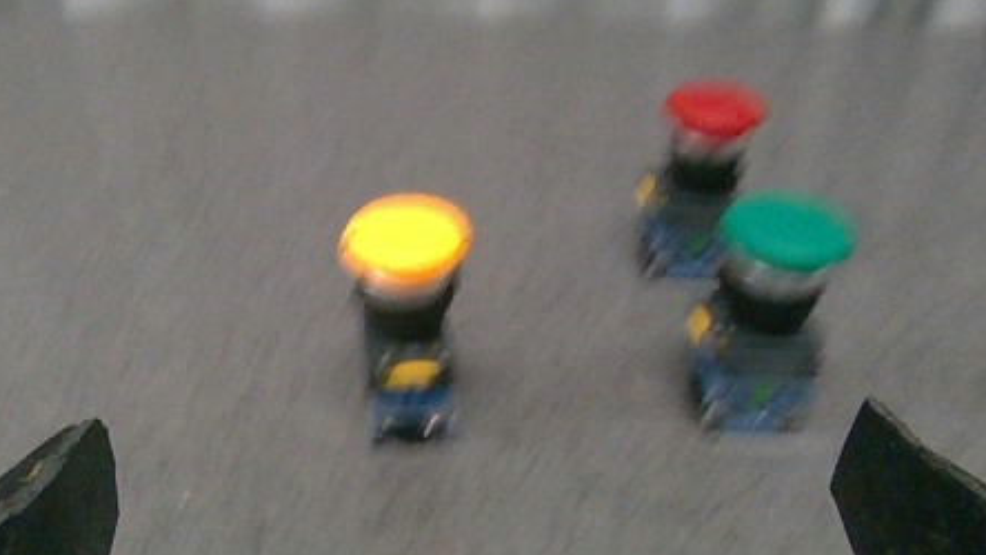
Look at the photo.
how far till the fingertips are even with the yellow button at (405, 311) Approximately 145 mm.
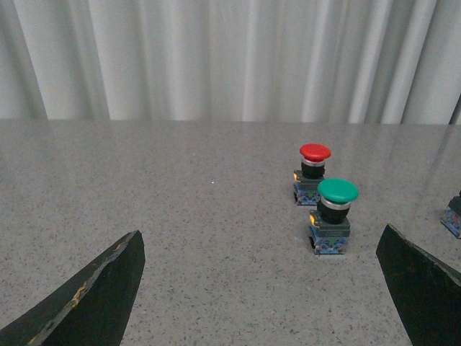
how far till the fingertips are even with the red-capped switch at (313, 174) Approximately 235 mm.
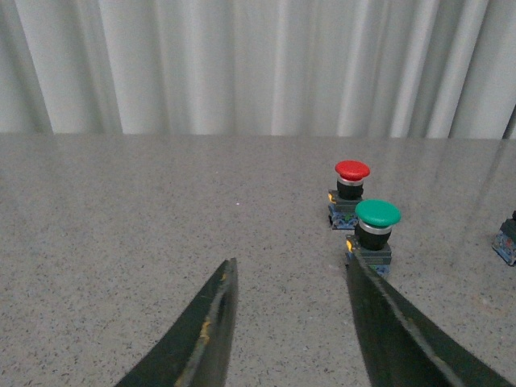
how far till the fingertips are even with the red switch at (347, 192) Approximately 236 mm.
